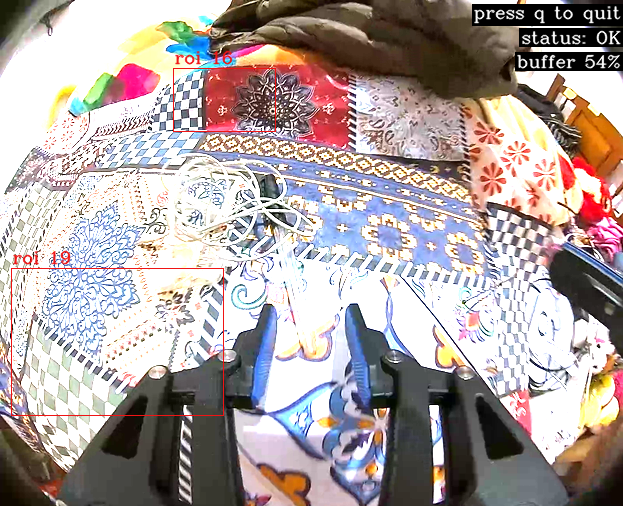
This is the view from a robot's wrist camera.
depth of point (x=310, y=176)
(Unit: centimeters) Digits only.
18.9
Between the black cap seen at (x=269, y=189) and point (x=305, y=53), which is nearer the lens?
black cap seen at (x=269, y=189)
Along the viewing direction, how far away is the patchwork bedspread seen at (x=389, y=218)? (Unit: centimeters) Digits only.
17.6
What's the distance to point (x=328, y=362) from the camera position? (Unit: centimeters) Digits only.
12.2
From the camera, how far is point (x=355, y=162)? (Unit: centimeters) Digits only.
20.5
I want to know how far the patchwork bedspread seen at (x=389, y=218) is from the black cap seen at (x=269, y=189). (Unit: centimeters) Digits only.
9.4
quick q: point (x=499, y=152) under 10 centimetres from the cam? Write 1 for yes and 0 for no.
0
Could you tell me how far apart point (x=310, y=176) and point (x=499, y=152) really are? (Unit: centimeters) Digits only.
24.9
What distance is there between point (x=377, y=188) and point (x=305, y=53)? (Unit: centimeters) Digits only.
21.5
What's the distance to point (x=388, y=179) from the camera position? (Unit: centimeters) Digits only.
19.9
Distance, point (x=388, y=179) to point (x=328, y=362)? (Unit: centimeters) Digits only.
15.9
